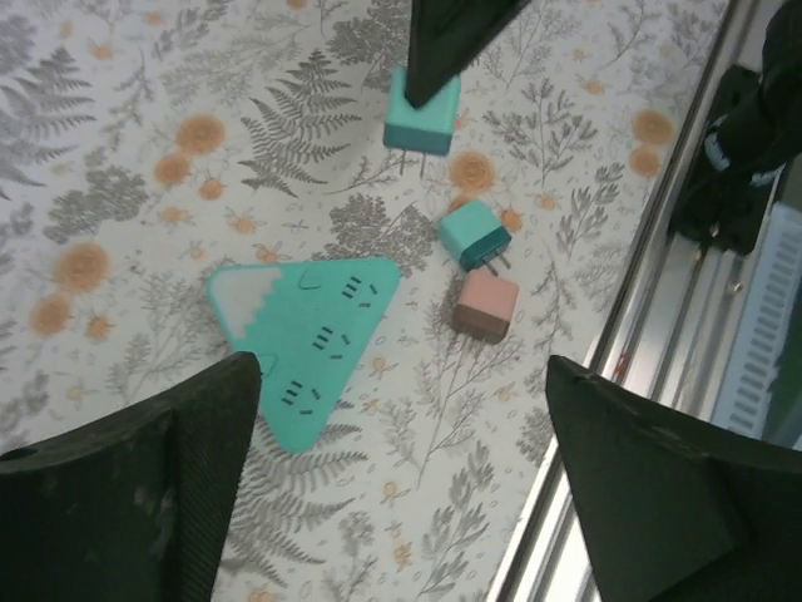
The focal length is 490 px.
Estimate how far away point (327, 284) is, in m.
0.35
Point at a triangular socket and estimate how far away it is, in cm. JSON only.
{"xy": [320, 334], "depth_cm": 33.8}
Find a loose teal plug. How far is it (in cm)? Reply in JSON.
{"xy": [473, 235], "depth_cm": 37.9}
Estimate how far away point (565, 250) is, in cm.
40.9
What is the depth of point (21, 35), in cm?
44.6
